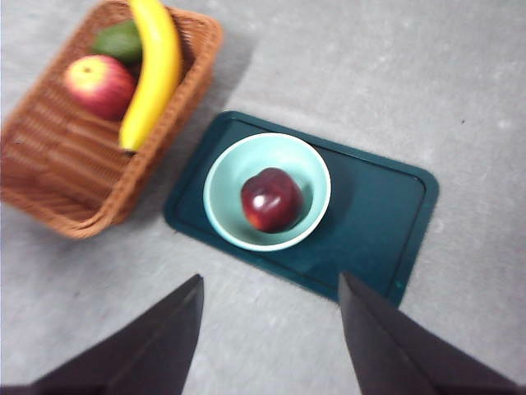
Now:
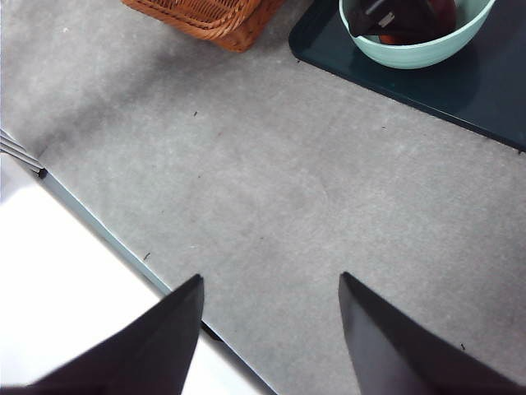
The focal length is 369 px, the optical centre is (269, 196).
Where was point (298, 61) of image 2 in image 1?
[175, 232]
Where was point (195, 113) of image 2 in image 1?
[75, 295]
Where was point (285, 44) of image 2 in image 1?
[161, 215]
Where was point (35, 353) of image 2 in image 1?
out of view
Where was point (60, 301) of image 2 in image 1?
out of view
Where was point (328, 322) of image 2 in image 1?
out of view
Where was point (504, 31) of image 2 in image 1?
[339, 205]
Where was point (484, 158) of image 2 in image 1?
[338, 325]
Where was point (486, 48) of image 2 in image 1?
[327, 221]
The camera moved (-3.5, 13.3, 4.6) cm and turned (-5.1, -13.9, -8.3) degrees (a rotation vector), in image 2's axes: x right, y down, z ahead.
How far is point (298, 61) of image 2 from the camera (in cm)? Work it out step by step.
In image 1: (175, 232)
Lens distortion: small
With the camera's turn undone = (175, 232) rotated by (5.1, 13.9, 8.3) degrees = (265, 191)
Parallax in y = 191 - 61 = 130 px
Pixels from centre = 191 - 196 = -5 px
Depth = (focal length × move down - pixels from centre × move ahead) / parallax = (369 × 13.3 - (-5) × 4.6) / 130 = (4907.7 - (-23)) / 130 = 4930.7 / 130 = 37.9 cm
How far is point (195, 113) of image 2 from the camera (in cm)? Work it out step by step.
In image 1: (75, 295)
Lens distortion: small
With the camera's turn undone = (75, 295) rotated by (5.1, 13.9, 8.3) degrees = (172, 233)
Parallax in y = 233 - 113 = 120 px
Pixels from centre = 233 - 196 = 37 px
Depth = (focal length × move down - pixels from centre × move ahead) / parallax = (369 × 13.3 - 37 × 4.6) / 120 = (4907.7 - 170.2) / 120 = 4737.5 / 120 = 39.5 cm
